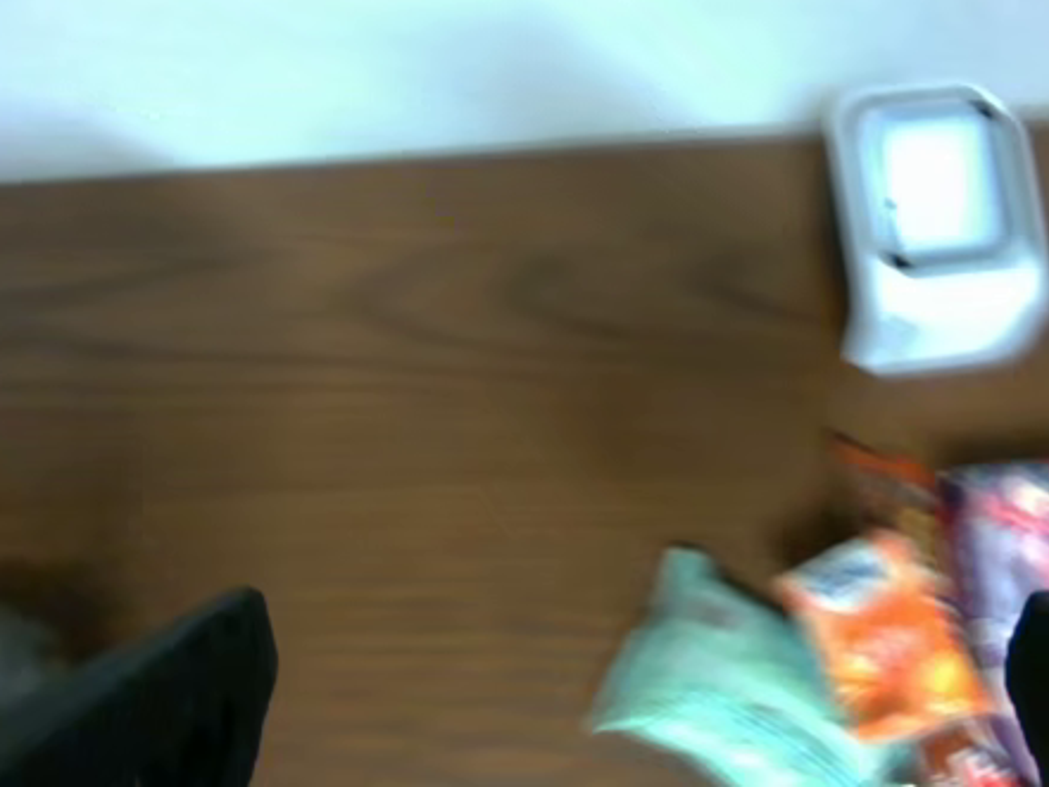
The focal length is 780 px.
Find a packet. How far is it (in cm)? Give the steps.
Position in the image: (859, 595)
Edge pixels: (828, 674), (946, 611)
Size in pixels = √((946 − 828)² + (674 − 611)²) = 134 px
True size ≈ 5.2 cm
Depth = focal length × true size ÷ size in pixels = 780 × 5.2 ÷ 134 = 30.3 cm
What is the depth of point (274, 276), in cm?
43.9
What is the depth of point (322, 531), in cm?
37.7
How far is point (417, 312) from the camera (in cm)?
42.9
